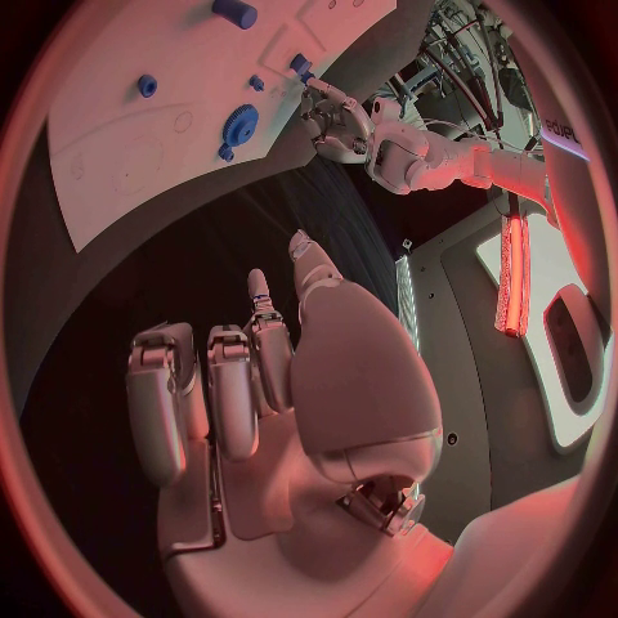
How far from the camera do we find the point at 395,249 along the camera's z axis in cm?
267.3

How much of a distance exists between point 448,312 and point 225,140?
6.800 feet

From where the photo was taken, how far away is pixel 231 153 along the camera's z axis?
0.224m

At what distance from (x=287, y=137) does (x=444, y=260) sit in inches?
95.58

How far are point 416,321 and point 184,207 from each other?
2.114 metres

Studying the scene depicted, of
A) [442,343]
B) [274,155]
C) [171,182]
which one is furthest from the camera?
[442,343]

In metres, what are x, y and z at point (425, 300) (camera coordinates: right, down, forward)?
(1.449, -0.073, 1.779)

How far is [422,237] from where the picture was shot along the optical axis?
2359 millimetres

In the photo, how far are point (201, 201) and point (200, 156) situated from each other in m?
0.127

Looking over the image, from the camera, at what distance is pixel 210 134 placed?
0.573 feet

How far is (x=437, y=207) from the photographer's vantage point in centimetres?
202.8

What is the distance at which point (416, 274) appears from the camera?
2139mm

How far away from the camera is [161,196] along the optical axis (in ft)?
0.633

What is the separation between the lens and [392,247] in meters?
2.694

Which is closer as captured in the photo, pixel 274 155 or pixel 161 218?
pixel 161 218

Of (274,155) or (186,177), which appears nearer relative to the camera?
(186,177)

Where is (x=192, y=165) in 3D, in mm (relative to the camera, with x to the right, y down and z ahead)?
(-166, -171, 195)

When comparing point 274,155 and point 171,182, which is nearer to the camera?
point 171,182

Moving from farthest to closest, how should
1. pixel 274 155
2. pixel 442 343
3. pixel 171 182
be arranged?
1. pixel 442 343
2. pixel 274 155
3. pixel 171 182

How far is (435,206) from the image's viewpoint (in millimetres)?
2031

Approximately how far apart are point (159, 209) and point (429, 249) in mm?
3008

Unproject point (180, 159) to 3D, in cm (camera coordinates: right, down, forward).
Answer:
(-16.5, -16.0, 16.5)
